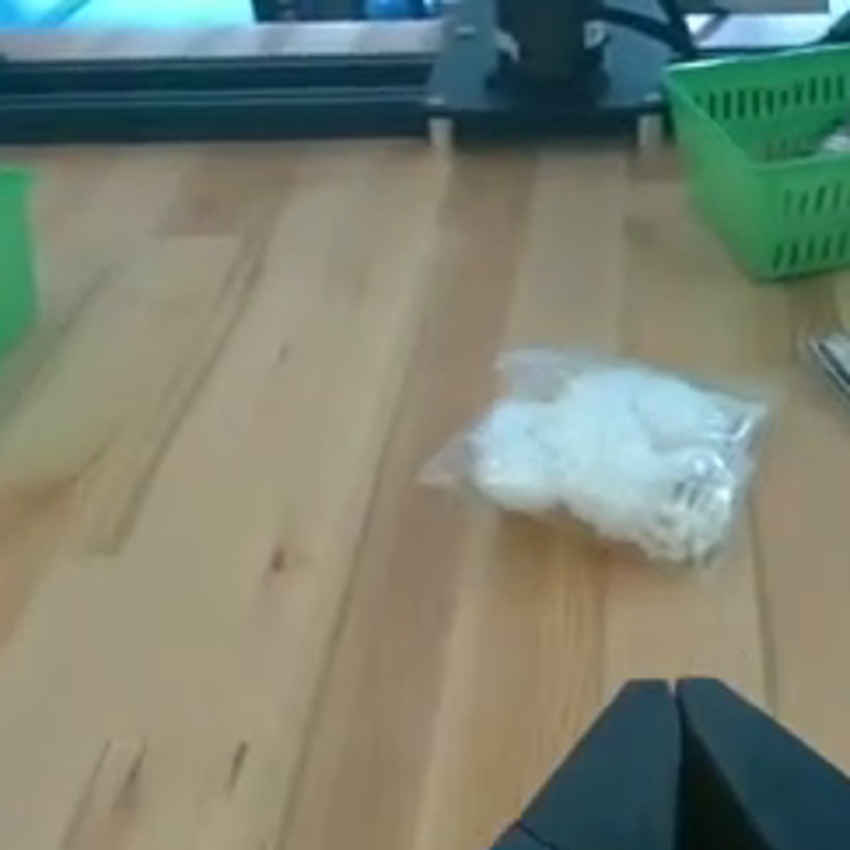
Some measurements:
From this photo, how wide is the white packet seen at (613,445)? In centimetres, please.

I'd say 8.6 cm.

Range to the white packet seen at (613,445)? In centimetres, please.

34.7 cm or so.

